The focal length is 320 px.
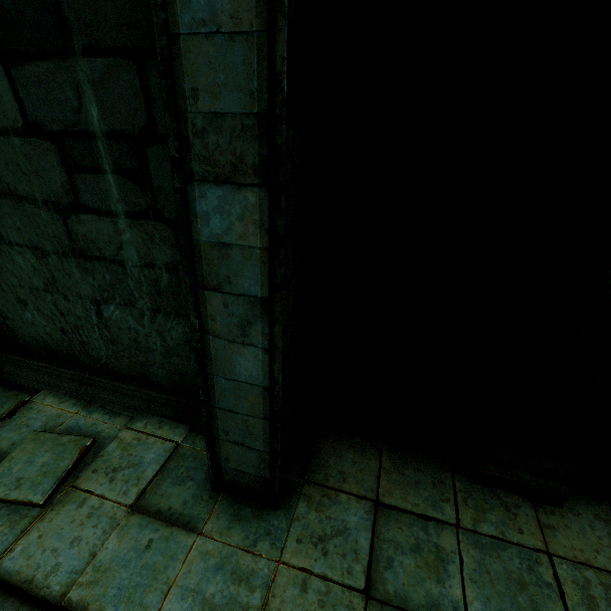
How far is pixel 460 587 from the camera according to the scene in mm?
2762

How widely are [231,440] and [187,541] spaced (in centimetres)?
101

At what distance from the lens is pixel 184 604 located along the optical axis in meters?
2.60

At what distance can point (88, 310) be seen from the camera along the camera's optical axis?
4.14 meters

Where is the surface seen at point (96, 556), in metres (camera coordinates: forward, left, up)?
(2.88, 1.88, -2.26)

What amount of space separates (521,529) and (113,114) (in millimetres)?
5424

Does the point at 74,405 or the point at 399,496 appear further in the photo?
the point at 74,405

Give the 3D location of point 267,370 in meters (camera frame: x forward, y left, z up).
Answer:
(2.57, 0.30, -0.52)

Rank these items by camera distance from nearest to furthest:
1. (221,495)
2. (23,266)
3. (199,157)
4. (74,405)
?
(199,157) → (221,495) → (23,266) → (74,405)

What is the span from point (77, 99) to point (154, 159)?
2.63 feet

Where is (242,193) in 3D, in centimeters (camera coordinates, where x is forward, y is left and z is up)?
(204, 40, 71)

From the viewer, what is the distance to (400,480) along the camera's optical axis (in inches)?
140

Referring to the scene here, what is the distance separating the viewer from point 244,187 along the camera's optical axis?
6.64ft

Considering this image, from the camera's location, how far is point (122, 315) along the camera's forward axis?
401cm

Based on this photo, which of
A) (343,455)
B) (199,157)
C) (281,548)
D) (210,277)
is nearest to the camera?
(199,157)

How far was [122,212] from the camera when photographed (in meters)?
3.27

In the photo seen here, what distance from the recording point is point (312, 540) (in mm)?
3022

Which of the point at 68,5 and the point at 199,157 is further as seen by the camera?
the point at 68,5

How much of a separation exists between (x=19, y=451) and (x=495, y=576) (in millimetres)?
5088

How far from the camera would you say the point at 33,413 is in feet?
14.1

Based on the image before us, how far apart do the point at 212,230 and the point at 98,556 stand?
10.2 feet

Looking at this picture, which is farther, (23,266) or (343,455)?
(23,266)

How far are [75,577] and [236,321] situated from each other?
268 centimetres
